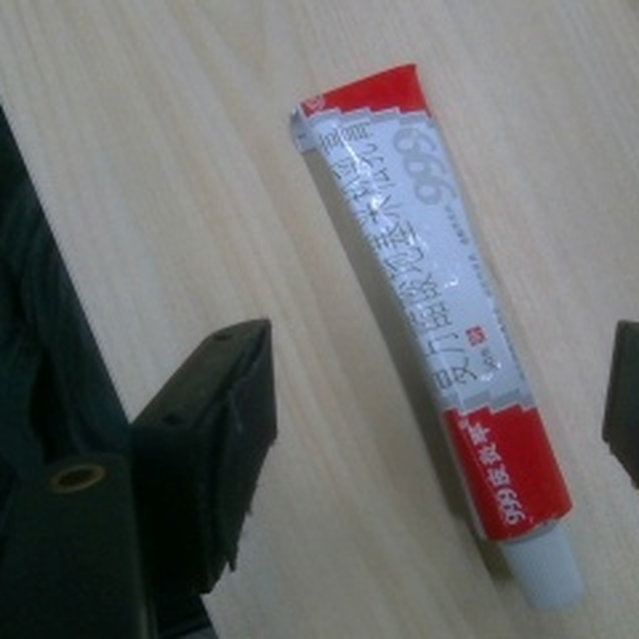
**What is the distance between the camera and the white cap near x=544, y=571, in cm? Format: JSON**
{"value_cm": 12.3}

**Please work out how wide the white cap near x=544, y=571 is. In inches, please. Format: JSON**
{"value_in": 0.5}

